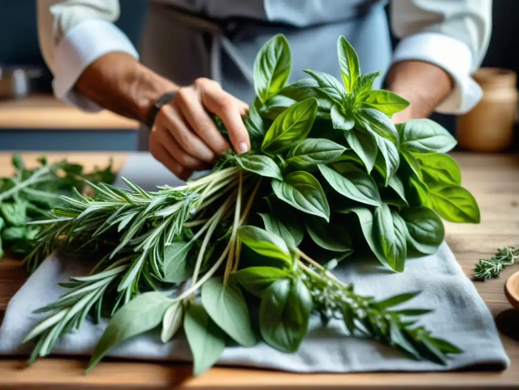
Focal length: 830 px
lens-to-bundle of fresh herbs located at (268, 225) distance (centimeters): 78
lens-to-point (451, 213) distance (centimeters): 87
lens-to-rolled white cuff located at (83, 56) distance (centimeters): 108
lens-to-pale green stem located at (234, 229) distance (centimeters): 78
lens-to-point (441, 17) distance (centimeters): 112
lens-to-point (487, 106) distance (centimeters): 130
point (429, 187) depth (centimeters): 87
